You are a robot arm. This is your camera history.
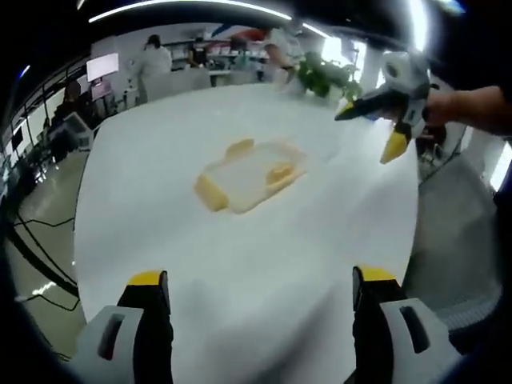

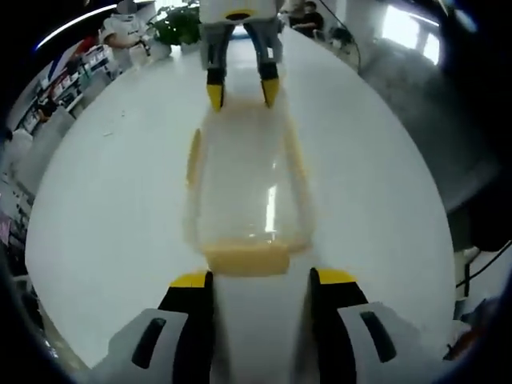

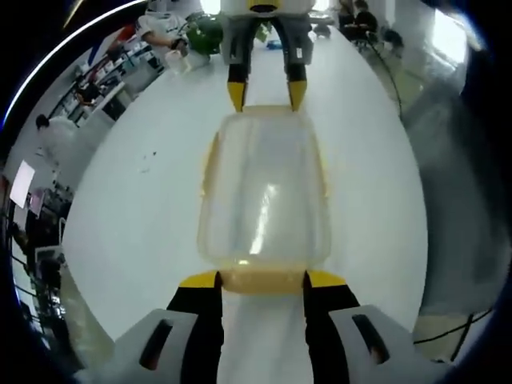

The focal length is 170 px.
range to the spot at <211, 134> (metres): 0.343
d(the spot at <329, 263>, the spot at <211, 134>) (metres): 0.329
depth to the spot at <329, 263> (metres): 0.195
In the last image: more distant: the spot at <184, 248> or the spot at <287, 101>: spot at <287, 101>
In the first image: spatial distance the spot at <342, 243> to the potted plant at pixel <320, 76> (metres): 0.824
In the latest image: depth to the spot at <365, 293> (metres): 0.164
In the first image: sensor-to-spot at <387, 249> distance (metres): 0.183
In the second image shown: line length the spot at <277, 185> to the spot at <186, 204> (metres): 0.090
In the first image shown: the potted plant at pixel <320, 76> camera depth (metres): 0.668
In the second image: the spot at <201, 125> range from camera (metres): 0.211
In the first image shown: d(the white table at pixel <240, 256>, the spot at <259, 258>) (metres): 0.022
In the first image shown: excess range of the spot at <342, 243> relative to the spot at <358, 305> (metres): 0.124
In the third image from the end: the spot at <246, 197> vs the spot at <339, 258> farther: spot at <246, 197>
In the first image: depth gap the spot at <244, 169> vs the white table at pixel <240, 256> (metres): 0.105
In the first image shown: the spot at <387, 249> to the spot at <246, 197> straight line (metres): 0.221
